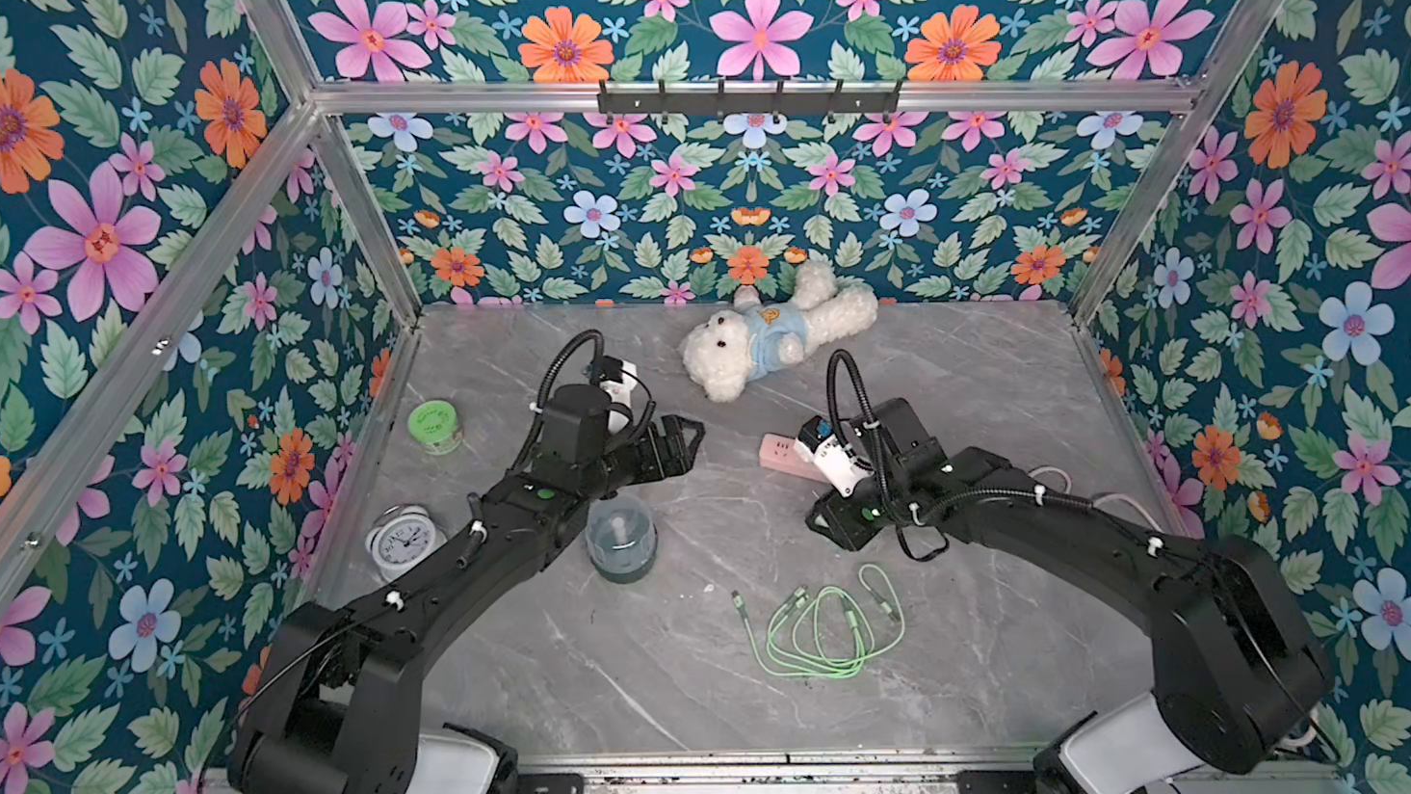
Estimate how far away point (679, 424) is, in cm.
77.4
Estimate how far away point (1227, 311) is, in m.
0.934
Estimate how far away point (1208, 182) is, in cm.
97.1
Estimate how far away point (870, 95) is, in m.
0.939
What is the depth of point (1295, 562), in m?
0.842
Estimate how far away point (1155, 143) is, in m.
1.023
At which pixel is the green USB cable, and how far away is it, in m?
(824, 633), 0.877 m
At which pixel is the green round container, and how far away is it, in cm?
(433, 423), 102.0 cm
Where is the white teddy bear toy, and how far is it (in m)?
(723, 350), 1.061 m
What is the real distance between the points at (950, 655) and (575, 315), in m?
0.778
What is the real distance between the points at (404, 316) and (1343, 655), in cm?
138.5
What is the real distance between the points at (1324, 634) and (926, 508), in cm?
54.5
